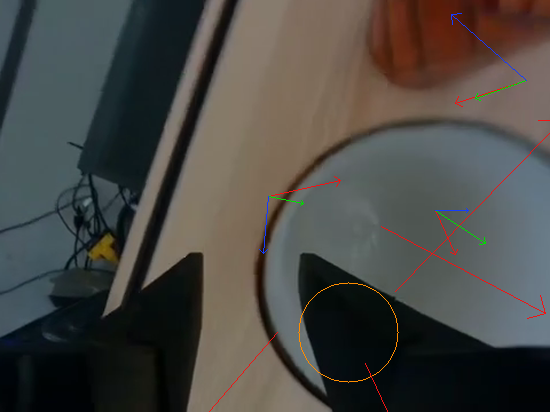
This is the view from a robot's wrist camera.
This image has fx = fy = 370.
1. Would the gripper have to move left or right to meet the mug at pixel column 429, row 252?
Right
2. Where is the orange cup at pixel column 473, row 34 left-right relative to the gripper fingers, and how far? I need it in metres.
0.071 meters right
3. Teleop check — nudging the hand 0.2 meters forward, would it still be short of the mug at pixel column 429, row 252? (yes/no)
No
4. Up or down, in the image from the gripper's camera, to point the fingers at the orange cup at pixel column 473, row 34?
Up
